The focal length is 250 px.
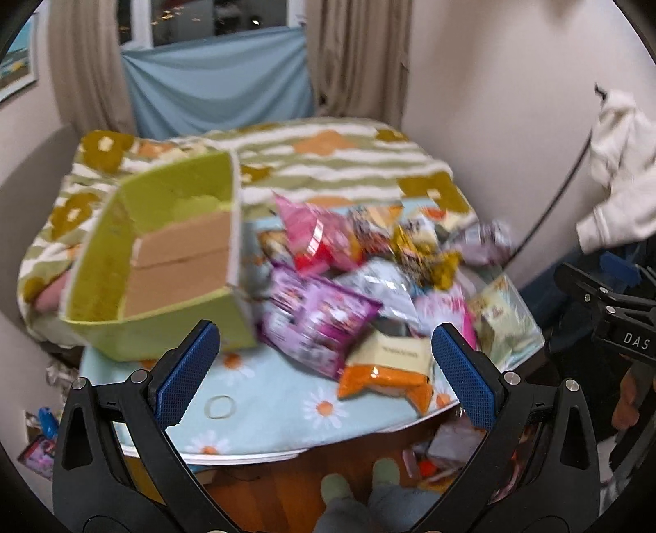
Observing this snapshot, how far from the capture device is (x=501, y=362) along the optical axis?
0.845 feet

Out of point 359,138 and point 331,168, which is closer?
point 331,168

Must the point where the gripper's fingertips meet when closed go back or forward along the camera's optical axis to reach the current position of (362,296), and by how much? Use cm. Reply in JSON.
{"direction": "forward", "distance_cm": 12.7}

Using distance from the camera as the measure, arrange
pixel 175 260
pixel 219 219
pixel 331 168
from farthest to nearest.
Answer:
1. pixel 331 168
2. pixel 219 219
3. pixel 175 260

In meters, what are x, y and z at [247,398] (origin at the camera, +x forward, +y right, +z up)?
(0.254, -0.095, -0.175)

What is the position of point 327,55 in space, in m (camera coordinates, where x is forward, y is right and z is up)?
(1.048, 0.001, 1.046)

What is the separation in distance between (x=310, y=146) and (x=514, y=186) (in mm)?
876

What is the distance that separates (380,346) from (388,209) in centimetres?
21.4

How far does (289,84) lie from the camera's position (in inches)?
52.53

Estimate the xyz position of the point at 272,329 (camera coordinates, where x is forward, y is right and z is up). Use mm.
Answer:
(254, -57, -81)

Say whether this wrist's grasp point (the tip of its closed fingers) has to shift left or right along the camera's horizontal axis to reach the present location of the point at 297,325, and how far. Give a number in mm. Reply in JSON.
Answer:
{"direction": "left", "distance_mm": 29}

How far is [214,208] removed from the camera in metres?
0.455

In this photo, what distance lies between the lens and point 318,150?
101.7 centimetres

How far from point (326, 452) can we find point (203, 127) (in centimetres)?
186.7

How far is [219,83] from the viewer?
1191mm

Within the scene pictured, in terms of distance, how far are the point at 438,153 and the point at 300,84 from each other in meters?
0.952

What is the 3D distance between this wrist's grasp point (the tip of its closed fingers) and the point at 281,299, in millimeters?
143

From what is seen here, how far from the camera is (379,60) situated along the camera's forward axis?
1.171 metres

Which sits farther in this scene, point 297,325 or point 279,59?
point 279,59

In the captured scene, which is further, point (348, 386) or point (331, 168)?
point (331, 168)

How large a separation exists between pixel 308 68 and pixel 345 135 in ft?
1.935

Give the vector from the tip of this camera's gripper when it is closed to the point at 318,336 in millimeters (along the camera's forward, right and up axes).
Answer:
(110, -8, -49)

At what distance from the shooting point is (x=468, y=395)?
0.235 ft

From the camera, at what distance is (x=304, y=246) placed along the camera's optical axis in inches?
11.34

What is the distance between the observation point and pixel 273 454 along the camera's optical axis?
20.3 centimetres

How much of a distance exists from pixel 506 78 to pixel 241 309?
44.62 inches

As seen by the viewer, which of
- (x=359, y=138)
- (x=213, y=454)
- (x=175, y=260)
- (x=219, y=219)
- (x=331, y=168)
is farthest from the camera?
(x=359, y=138)
